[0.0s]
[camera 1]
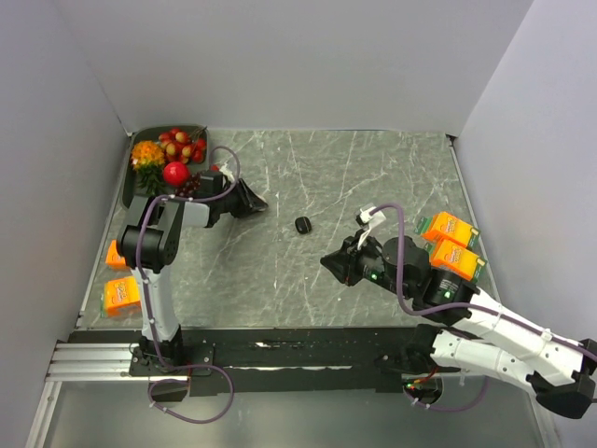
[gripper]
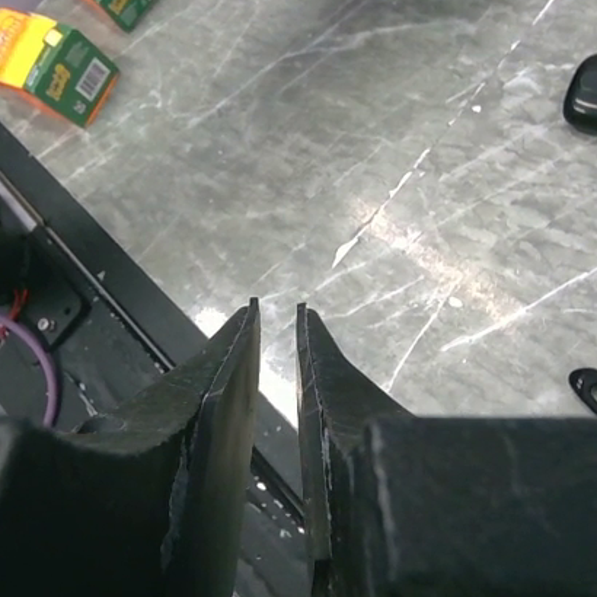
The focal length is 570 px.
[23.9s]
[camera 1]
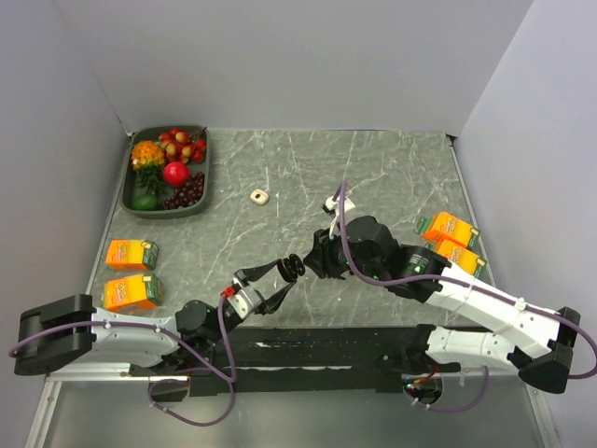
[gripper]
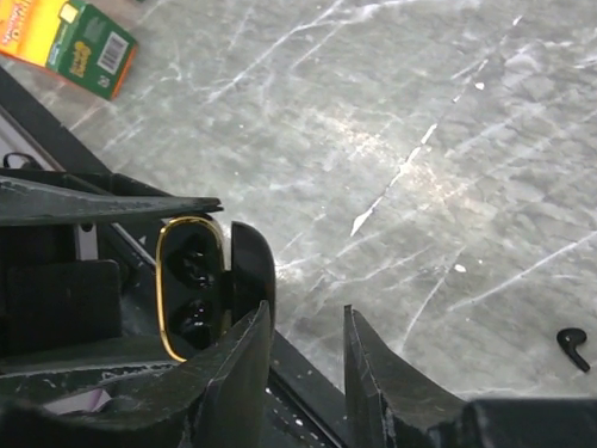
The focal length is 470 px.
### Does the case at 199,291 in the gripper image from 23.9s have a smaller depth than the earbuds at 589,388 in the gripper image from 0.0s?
yes

